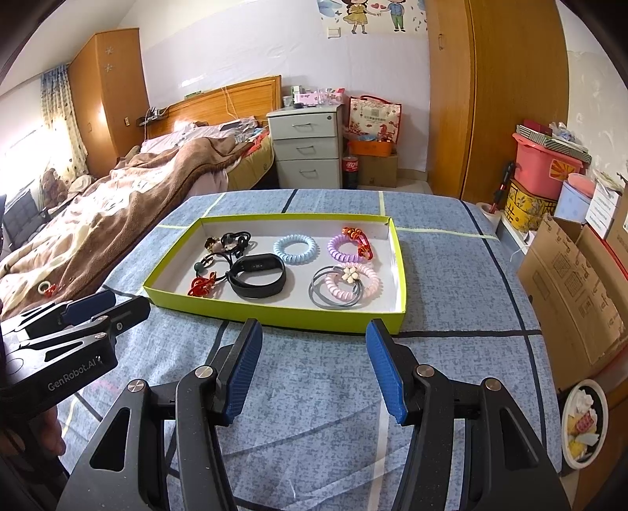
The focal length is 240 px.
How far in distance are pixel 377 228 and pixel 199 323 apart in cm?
23.7

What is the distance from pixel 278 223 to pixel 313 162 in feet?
3.74

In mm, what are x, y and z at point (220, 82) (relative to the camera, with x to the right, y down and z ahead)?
(-743, -1462, 1440)

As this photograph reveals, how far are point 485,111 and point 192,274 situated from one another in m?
1.10

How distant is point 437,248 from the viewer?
0.28m

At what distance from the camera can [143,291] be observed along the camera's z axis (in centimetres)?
26.8

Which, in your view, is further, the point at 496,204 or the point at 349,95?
the point at 349,95

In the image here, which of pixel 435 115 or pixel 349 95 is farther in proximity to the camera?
pixel 349 95

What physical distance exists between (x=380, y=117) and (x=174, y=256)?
1.52 metres

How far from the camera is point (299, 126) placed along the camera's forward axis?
3.855ft

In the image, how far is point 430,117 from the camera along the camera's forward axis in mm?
1288

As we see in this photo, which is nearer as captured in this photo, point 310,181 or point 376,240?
point 376,240

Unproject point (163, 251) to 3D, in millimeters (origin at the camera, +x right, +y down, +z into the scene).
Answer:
(-234, -20, 330)

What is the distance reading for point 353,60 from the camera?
1198 millimetres

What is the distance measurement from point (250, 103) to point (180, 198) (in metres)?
1.22

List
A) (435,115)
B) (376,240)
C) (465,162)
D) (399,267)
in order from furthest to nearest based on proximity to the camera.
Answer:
(435,115) → (465,162) → (376,240) → (399,267)

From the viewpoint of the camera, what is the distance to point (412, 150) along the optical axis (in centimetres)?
153.7

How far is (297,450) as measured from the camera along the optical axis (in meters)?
0.13

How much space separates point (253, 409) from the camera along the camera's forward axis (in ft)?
0.52

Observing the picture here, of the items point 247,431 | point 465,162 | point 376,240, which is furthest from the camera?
point 465,162

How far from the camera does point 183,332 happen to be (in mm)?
218

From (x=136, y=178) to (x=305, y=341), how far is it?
1317 mm

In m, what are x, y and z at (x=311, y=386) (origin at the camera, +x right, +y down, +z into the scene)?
(-0.001, 0.096, 0.173)
